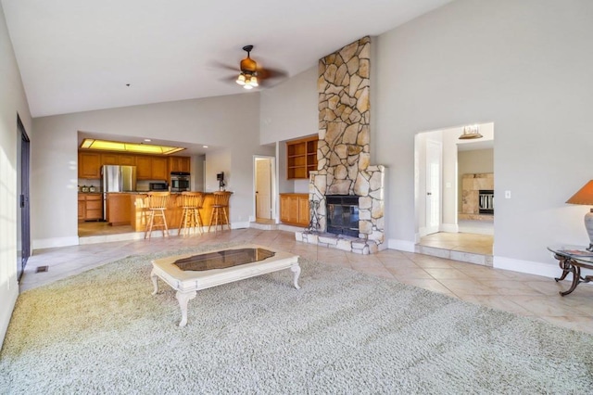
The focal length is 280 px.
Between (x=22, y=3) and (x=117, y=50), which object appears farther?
(x=117, y=50)

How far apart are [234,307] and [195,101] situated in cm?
583

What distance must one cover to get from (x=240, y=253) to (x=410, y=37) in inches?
182

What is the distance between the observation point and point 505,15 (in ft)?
12.6

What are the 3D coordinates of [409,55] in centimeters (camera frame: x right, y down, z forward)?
(197, -249, 494)

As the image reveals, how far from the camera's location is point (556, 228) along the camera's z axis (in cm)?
352

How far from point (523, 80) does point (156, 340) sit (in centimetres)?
507

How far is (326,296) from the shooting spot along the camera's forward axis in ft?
9.70

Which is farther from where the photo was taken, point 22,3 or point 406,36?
point 406,36

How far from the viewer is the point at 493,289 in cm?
316

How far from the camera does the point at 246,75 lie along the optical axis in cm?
469

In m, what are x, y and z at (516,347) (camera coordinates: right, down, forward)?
(1.55, 1.06, 1.99)

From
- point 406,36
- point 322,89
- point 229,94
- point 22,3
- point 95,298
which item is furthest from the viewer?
point 229,94

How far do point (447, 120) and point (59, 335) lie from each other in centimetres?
531

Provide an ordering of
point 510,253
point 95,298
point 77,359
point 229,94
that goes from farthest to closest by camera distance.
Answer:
1. point 229,94
2. point 510,253
3. point 95,298
4. point 77,359

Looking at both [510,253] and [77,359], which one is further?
[510,253]

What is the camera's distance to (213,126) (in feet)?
24.1

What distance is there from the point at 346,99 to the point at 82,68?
4287mm

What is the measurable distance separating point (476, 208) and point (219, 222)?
820 cm

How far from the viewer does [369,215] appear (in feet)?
17.4

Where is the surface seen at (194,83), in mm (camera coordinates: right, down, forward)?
(-2016, -2235, 5547)

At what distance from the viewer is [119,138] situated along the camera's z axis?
20.6 ft

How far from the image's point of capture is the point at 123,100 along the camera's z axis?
5.36 meters
